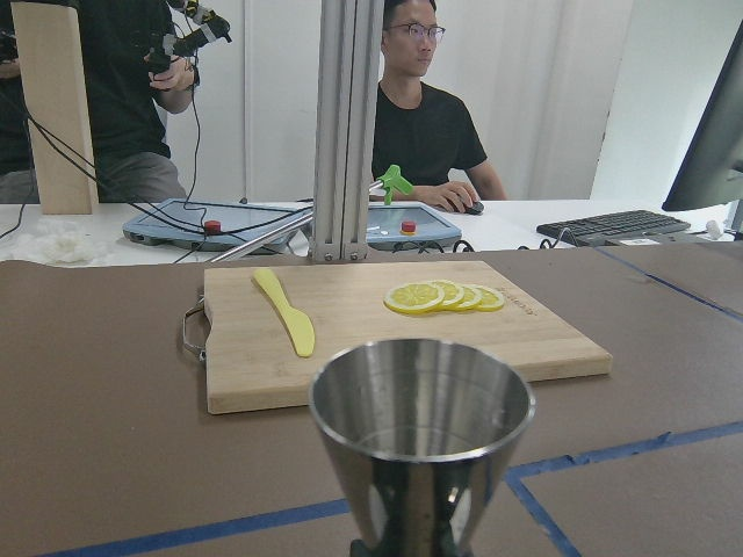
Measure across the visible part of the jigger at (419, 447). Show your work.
Physical span ~ 4.5 cm
Opposite edges: (326, 447), (513, 447)
Span in pixels = 513 - 326 = 187 px
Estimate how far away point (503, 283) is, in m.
0.598
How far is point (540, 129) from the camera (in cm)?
257.4
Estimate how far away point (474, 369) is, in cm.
16.2
